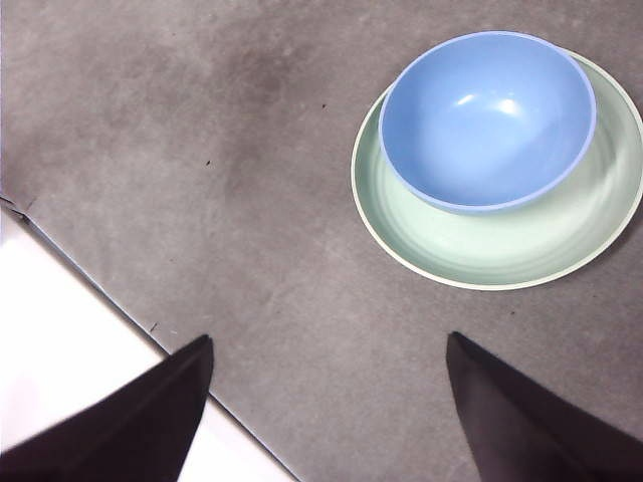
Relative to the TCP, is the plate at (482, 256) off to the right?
Yes

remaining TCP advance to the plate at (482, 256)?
19.8 cm

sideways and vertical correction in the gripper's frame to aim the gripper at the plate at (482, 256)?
11.1 cm to the right, then 5.9 cm down

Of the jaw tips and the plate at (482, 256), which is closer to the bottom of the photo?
The jaw tips

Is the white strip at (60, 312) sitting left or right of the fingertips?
Left

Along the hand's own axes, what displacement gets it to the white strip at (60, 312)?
25.2 cm to the left, then 14.6 cm down, then 26.9 cm forward

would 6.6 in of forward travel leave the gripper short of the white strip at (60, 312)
Yes

